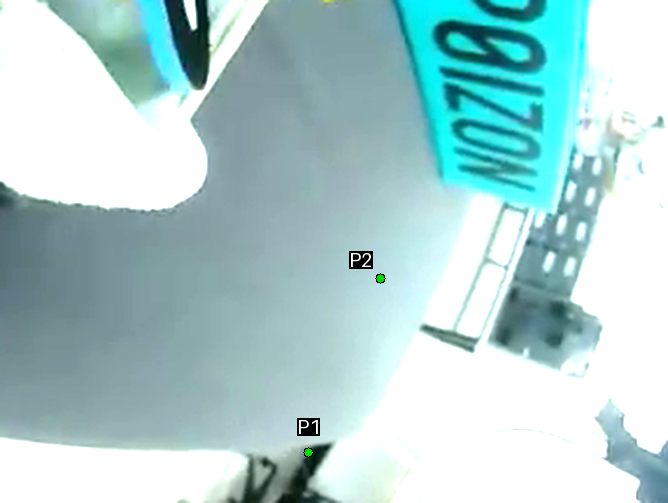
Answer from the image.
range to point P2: 0.56 metres.
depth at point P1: 2.92 metres.
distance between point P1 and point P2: 2.68 metres.
